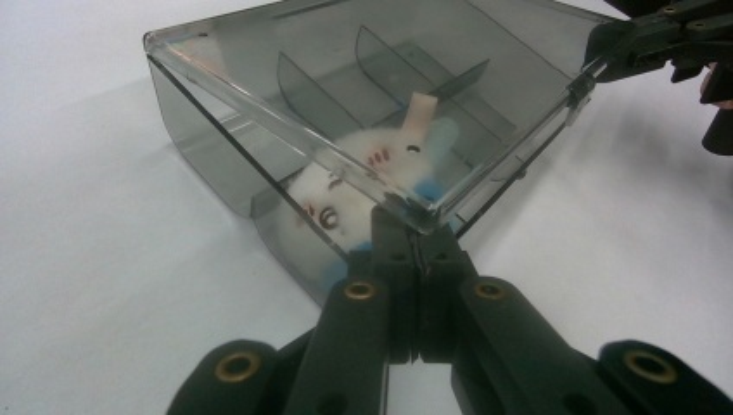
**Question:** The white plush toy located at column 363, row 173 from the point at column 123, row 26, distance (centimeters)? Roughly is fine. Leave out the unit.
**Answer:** 18

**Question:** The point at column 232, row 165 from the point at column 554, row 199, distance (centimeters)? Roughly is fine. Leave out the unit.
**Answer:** 18

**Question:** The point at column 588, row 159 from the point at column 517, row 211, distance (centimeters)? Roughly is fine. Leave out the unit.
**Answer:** 9

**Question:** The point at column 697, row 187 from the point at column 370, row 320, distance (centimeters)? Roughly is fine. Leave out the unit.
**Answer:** 33

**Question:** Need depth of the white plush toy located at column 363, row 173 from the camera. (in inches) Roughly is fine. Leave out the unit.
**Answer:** 4

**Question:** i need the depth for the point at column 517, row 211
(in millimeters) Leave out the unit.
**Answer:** 207

